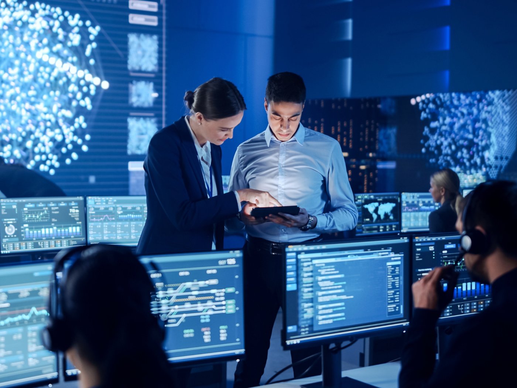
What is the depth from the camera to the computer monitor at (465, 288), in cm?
203.3
